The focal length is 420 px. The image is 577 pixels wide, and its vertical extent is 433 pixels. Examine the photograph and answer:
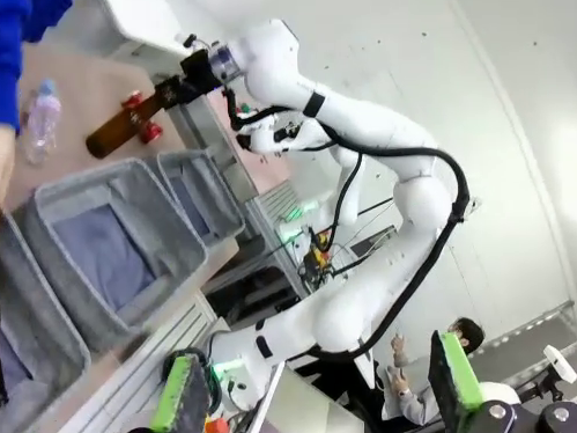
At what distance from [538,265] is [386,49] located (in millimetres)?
2383

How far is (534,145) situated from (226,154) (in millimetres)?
2555

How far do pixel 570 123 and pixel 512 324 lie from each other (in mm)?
2160

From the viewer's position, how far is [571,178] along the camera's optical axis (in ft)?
8.52

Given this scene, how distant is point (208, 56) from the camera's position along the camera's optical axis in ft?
2.73

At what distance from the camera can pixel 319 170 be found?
346.9 cm

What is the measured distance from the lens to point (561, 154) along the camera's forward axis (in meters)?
2.62

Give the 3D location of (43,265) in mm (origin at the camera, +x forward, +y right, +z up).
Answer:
(446, -298, -55)

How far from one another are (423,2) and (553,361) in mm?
3372

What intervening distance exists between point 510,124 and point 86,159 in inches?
134.56

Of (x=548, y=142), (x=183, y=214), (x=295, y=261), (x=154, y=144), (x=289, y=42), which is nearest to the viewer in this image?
(x=183, y=214)

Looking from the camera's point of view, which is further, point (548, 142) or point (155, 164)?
point (548, 142)

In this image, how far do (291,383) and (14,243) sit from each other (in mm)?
988

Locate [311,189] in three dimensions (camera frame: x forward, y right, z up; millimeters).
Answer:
(3505, 193, 229)

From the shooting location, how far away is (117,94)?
2.970 ft

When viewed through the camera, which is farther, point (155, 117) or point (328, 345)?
point (155, 117)

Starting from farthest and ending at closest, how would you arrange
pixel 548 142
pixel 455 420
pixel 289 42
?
1. pixel 548 142
2. pixel 289 42
3. pixel 455 420

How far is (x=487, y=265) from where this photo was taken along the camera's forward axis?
3.50m

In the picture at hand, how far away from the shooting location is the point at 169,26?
1517mm

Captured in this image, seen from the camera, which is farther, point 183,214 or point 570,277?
point 570,277

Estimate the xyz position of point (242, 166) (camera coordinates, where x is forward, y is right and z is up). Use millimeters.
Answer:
(1941, -216, 236)

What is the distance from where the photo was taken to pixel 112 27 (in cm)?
111.8

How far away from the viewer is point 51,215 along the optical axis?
0.54 metres
